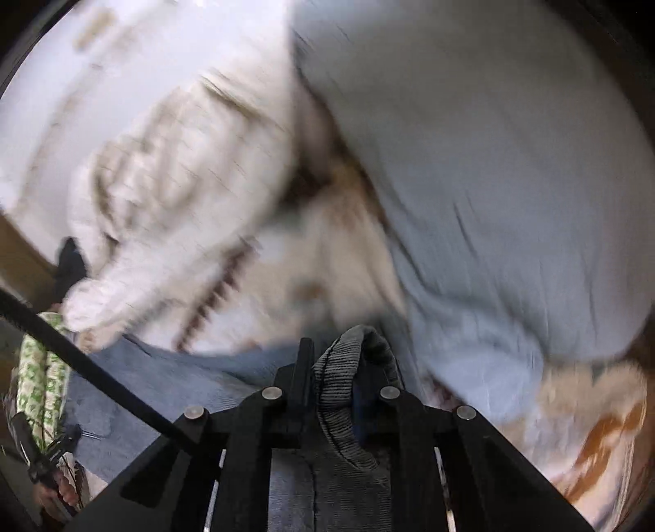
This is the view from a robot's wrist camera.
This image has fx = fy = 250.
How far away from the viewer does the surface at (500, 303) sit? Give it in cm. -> 14.8 centimetres or so.
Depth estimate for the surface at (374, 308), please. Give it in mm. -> The depth is 214 millimetres.
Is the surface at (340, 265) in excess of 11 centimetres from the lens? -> yes
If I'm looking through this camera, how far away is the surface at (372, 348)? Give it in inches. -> Its depth is about 5.6 inches.
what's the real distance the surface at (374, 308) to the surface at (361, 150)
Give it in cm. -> approx 15.9 centimetres
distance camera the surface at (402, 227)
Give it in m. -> Depth: 0.201 metres.
